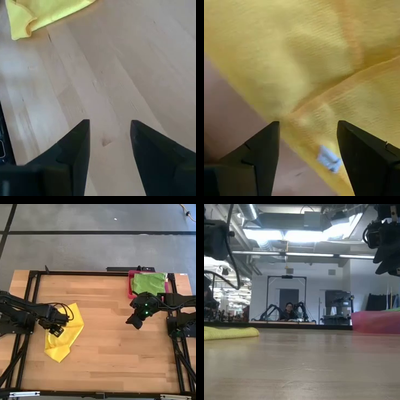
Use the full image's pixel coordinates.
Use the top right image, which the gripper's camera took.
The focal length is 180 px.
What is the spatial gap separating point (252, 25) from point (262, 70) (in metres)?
0.03

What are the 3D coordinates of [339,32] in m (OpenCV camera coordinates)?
(0.022, -0.038, 0.105)

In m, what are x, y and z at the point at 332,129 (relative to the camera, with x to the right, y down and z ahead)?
(0.021, 0.022, 0.125)

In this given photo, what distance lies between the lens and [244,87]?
12.2 centimetres

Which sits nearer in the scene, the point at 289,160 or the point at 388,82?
the point at 388,82

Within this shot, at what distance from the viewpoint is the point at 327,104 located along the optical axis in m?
0.12

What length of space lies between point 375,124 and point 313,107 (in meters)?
0.04

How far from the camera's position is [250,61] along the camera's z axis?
113 millimetres

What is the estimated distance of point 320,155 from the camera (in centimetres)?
13.5

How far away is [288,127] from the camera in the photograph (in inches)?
5.09

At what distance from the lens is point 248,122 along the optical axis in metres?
0.14

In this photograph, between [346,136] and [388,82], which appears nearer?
[346,136]

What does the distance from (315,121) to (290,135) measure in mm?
23

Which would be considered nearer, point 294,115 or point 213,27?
point 213,27

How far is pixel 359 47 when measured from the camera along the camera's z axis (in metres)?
0.11

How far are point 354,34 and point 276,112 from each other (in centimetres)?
7.3

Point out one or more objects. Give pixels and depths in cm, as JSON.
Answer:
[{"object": "white label", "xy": [329, 158], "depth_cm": 13.4}]

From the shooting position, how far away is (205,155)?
15.4 centimetres
